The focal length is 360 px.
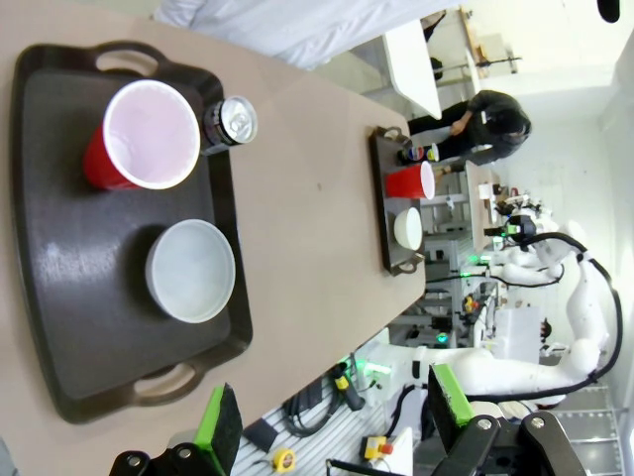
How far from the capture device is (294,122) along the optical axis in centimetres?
63.0

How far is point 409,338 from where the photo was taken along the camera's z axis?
2.837m

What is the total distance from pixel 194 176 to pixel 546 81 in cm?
494.5

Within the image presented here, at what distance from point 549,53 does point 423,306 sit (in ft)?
12.509

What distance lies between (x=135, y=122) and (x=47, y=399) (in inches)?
11.70

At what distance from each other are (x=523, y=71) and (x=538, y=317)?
128.26 inches

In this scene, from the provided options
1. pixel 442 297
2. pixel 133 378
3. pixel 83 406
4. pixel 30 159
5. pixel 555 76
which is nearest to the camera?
pixel 30 159

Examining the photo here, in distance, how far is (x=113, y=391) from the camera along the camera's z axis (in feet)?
1.075

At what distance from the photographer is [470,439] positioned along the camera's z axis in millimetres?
83

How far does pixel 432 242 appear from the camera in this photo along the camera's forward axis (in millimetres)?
2367

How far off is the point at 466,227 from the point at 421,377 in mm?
1775

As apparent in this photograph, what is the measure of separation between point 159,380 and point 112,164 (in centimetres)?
26.0

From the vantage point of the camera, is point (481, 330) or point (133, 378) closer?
point (133, 378)

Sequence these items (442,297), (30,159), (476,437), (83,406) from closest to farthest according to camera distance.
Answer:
(476,437), (30,159), (83,406), (442,297)

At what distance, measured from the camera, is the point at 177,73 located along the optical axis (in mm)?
406

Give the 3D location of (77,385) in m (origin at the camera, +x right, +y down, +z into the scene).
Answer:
(-0.248, 0.147, 0.295)

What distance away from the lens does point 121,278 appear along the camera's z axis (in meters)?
0.352

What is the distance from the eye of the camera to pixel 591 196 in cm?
392.3

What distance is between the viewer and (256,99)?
545 millimetres

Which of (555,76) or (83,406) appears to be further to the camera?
(555,76)

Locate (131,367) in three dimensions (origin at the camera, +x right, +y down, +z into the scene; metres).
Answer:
(-0.208, 0.139, 0.351)

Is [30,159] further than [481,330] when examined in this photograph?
No

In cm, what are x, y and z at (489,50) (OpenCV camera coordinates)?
(233.8, -261.0, 397.4)
